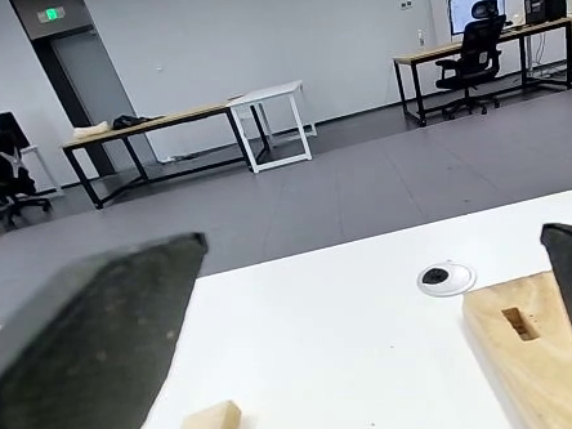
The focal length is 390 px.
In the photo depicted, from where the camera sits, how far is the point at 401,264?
0.434 metres

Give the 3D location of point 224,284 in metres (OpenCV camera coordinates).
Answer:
(-0.077, 0.090, 0.516)

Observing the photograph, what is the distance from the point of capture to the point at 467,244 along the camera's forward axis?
0.429 metres

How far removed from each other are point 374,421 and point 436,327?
4.07 inches

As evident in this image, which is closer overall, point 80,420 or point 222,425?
point 80,420

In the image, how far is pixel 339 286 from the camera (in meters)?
0.436

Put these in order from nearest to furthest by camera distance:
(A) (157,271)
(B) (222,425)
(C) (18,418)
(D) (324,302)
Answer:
1. (C) (18,418)
2. (A) (157,271)
3. (B) (222,425)
4. (D) (324,302)

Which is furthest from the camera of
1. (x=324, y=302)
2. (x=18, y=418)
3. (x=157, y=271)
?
(x=324, y=302)

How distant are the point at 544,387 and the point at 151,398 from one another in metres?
0.234

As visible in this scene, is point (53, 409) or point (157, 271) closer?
point (53, 409)

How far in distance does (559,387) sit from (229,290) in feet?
1.223

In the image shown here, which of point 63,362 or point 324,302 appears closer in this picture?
point 63,362

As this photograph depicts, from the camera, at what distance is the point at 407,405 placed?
0.872 feet

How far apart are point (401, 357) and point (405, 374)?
19 millimetres

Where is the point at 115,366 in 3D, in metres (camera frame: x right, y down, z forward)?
(-0.027, 0.024, 0.067)

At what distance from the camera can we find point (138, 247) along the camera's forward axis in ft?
0.248

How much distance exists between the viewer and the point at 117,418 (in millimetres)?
67

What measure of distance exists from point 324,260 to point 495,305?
23.6 centimetres

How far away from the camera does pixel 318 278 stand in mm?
462

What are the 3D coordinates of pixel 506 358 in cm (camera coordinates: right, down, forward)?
(14.7, 9.7, 23.9)

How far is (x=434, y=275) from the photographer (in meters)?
0.396

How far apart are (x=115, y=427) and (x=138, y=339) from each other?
1.4cm

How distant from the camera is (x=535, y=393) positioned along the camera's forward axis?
21.0cm
